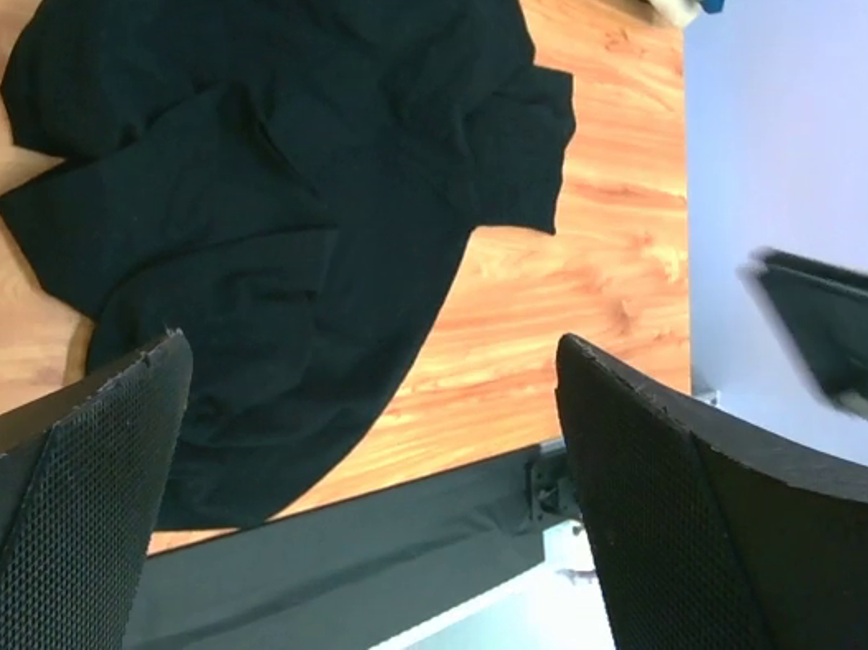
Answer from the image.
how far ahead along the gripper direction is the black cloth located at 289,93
11.9 inches
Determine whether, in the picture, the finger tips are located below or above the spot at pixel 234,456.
above
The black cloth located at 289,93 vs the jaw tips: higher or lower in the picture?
higher
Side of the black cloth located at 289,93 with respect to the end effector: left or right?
left
